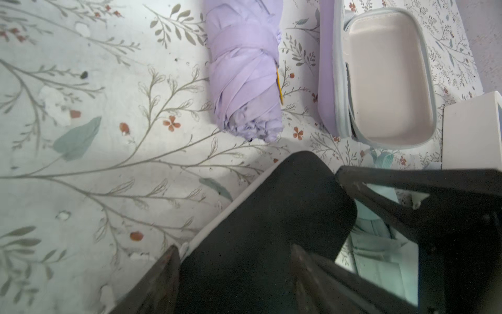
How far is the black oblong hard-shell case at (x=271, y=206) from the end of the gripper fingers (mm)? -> 53
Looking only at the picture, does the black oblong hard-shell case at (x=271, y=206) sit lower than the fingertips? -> no
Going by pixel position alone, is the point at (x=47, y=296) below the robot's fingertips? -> yes
